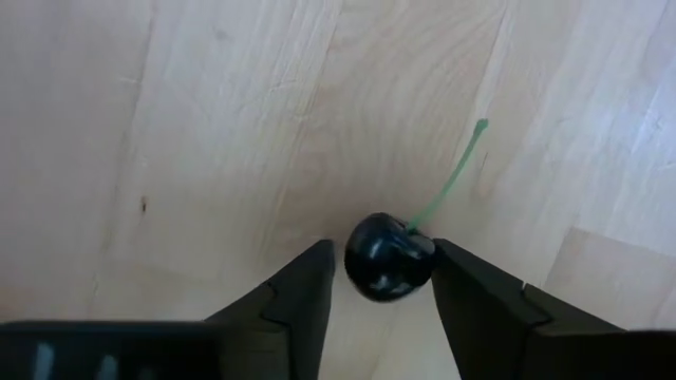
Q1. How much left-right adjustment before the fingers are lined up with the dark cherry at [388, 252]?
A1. 5 millimetres right

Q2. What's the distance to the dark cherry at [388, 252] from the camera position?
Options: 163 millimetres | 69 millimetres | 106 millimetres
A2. 106 millimetres

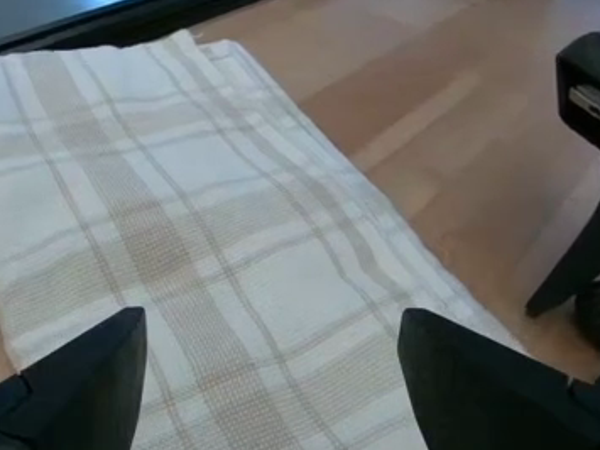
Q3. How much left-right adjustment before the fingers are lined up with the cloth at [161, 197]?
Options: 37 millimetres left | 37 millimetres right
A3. 37 millimetres left

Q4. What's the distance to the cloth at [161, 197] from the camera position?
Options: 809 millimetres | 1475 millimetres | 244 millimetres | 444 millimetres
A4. 244 millimetres

